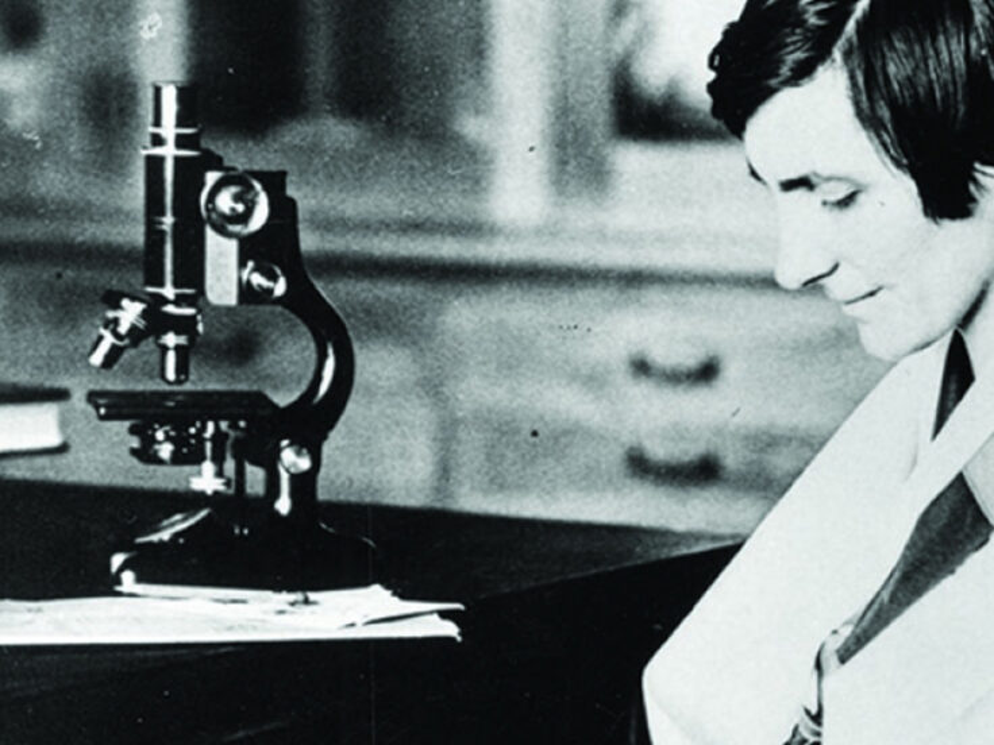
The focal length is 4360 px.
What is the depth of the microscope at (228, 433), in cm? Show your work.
Edge pixels: (180, 81), (238, 590)
Physical size: about 34.9 cm
Size in pixels = sqrt((238 - 180)^2 + (590 - 81)^2) = 512 px
Depth = focal length * physical size / size in pixels = 4360 * 34.9 / 512 = 297.2 cm
